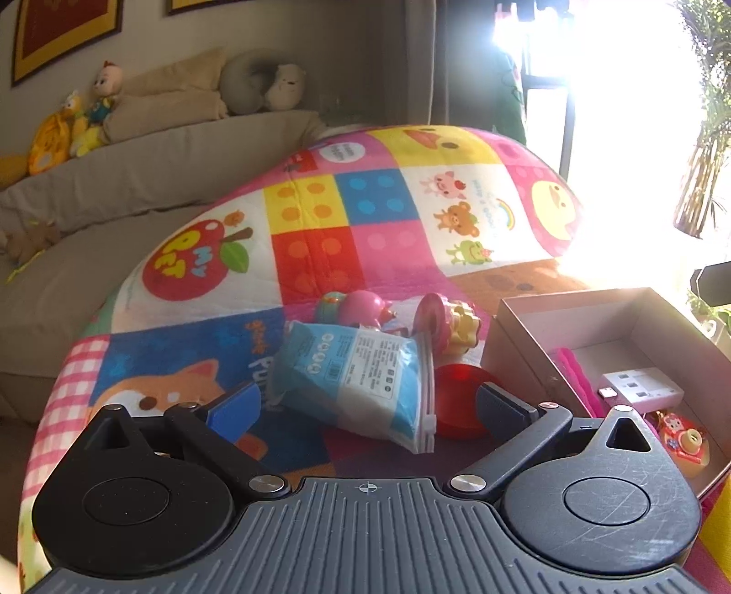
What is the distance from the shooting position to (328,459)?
205mm

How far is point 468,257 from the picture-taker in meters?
0.45

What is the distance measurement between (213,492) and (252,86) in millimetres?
1253

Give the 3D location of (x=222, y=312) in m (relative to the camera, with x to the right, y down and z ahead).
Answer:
(-0.152, 0.011, 0.339)

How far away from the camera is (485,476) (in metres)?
0.07

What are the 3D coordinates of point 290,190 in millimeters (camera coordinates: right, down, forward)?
(-101, -149, 435)

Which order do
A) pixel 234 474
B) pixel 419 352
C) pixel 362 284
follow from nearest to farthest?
1. pixel 234 474
2. pixel 419 352
3. pixel 362 284

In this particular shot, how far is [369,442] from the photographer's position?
0.22m

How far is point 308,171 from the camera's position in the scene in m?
0.47

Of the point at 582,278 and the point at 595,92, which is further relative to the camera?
the point at 595,92

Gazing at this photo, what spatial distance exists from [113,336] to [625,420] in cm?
41.0

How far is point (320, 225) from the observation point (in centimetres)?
41.4

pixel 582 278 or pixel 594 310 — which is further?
pixel 582 278

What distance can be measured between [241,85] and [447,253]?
995mm

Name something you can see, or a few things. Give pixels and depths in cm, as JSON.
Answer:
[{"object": "grey sofa", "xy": [137, 173], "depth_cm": 91.1}, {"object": "white charger", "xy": [640, 389], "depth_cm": 20.5}, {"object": "pink round toy", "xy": [361, 308], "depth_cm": 30.1}, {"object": "colourful play mat", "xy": [365, 220], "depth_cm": 43.3}, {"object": "blue-and-white tissue pack", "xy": [352, 379], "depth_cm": 20.9}, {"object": "red disc", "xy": [462, 398], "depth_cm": 23.6}]

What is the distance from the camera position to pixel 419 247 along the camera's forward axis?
0.44 meters

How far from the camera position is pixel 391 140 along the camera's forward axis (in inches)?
20.90

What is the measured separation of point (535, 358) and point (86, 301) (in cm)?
76.2
